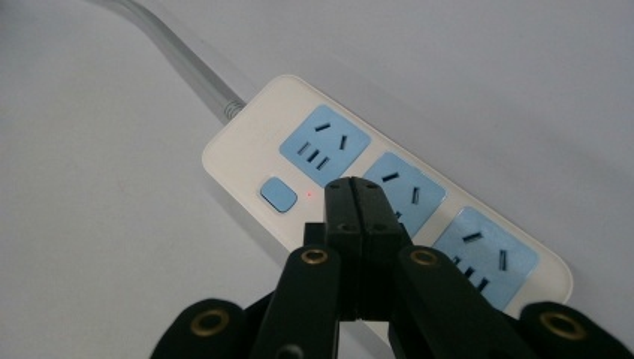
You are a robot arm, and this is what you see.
the small blue switch how wide
1.1 cm
The small blue switch — depth?
15.4 cm
